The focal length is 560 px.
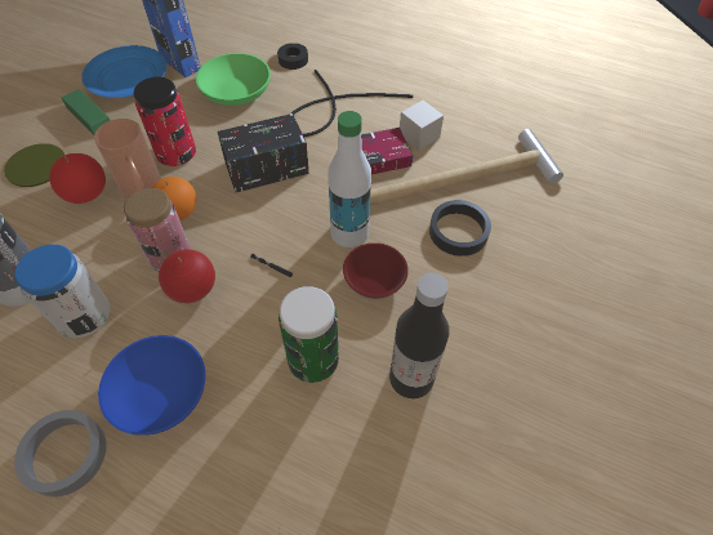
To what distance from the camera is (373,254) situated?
2.743 ft

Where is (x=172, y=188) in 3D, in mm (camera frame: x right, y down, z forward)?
(-279, -120, 841)

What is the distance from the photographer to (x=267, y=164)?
2.938 ft

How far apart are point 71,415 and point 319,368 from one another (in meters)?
0.309

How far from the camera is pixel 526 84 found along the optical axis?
108.6 cm

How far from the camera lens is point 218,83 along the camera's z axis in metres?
1.071

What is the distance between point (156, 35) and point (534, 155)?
74.4 centimetres

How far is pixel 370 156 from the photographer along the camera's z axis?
93.5cm

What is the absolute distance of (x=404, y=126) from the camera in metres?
0.976

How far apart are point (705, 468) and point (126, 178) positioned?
2.934ft

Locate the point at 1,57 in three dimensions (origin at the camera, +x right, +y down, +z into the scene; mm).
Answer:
(-719, -427, 1119)

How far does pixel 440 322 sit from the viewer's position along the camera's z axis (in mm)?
597

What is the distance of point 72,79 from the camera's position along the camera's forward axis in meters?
1.082

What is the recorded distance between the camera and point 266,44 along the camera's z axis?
3.774 feet

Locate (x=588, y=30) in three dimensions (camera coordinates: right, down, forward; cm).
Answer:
(49.8, -51.0, 118.8)
